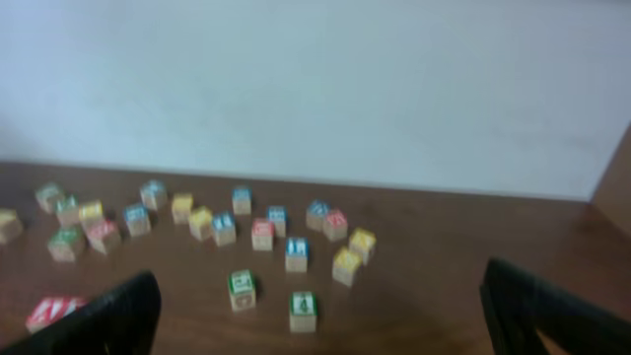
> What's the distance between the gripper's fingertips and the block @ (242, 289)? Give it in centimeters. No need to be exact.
About 33 cm straight-line.
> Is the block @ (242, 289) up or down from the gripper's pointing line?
Move the gripper down.
